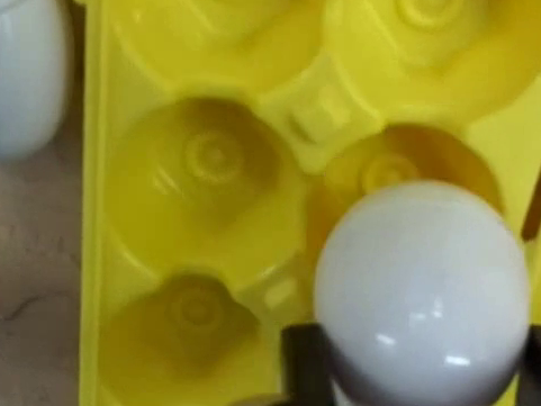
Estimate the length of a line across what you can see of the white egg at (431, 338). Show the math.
Physical size ≈ 4.6 cm
Edges: (324, 248), (500, 396)
Apparent size = √((500 − 324)² + (396 − 248)²) = 230 px
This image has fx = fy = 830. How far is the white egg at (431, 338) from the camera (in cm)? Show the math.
Depth = focal length × physical size ÷ apparent size = 830 × 4.6 ÷ 230 = 16.6 cm
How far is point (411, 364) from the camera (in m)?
0.158
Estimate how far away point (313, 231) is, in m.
0.199
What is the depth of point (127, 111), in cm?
18.1
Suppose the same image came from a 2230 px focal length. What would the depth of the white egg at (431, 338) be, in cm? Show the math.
Depth = focal length × physical size ÷ apparent size = 2230 × 4.6 ÷ 230 = 44.6 cm
